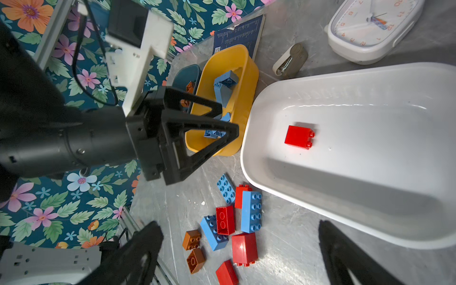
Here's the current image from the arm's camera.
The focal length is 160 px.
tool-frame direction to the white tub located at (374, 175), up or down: Down.
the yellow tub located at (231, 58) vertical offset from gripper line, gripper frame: Up 0.077 metres.
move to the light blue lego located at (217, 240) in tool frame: Left 0.036 metres, down 0.222 metres, forward 0.136 metres.
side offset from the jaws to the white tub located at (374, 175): Right 0.178 metres.
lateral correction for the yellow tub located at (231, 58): Left.
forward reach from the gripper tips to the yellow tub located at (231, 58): 0.386 metres.
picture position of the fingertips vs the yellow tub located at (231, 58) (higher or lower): Lower.
